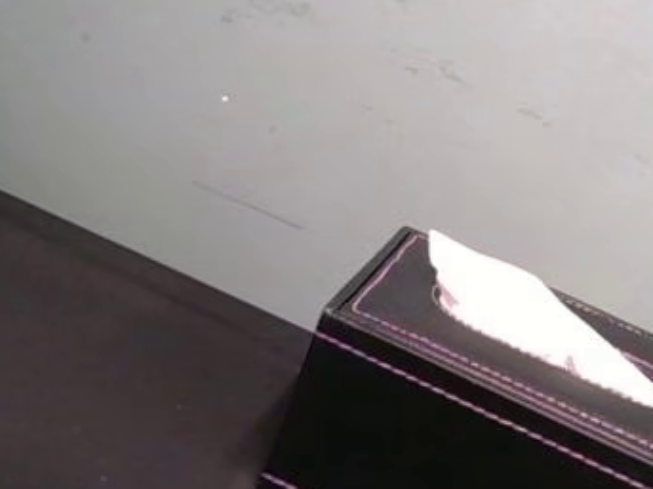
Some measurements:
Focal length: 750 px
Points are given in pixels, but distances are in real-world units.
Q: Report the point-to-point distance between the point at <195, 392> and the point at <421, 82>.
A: 38.0 cm or so.
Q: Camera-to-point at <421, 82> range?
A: I'd estimate 64.7 cm.
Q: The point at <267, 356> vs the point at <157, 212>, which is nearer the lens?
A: The point at <267, 356> sits closer.
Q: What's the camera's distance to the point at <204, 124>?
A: The point at <204, 124> sits about 72.1 cm away.
